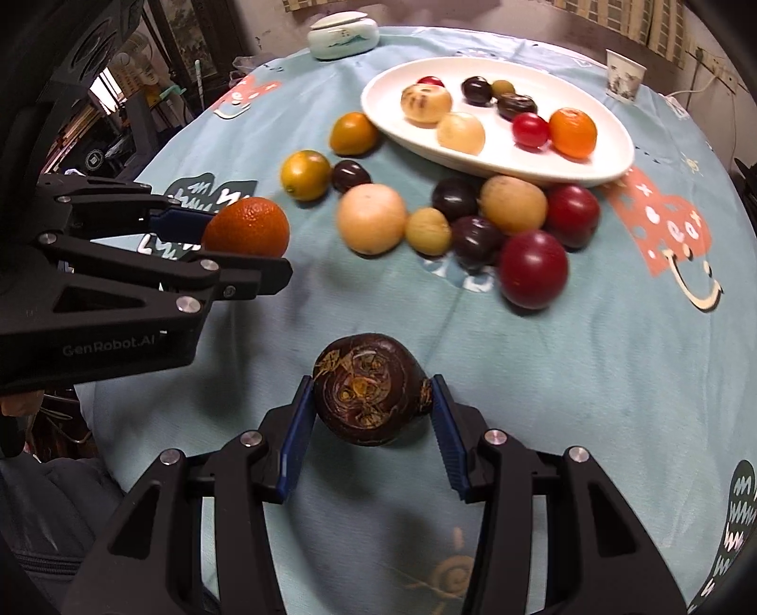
(1) Relative to the cherry tomato located at (529, 129), does the orange located at (250, 227) belong to the foreground or the background of the shot?
A. the background B. the foreground
Solution: B
(2) For a person standing opposite the camera and facing it, which side of the orange located at (250, 227) is the peach-coloured round fruit located at (372, 214) on from their point of view, left or right?
A. right B. left
Solution: B
(3) As a shutter curtain closes across the frame starting from the right, which is hidden last, the peach-coloured round fruit located at (372, 214) or the cherry tomato located at (529, 129)?
A. the cherry tomato B. the peach-coloured round fruit
Solution: B
(4) Making a collage where they overlap and the real depth order is kept, which of the orange located at (250, 227) or the cherry tomato located at (529, 129) goes in front?
A. the orange B. the cherry tomato
Solution: A
(5) Scanning the image like a line of English text, which would you come to first, the cherry tomato located at (529, 129) or the orange located at (250, 227)?
A. the orange B. the cherry tomato
Solution: A
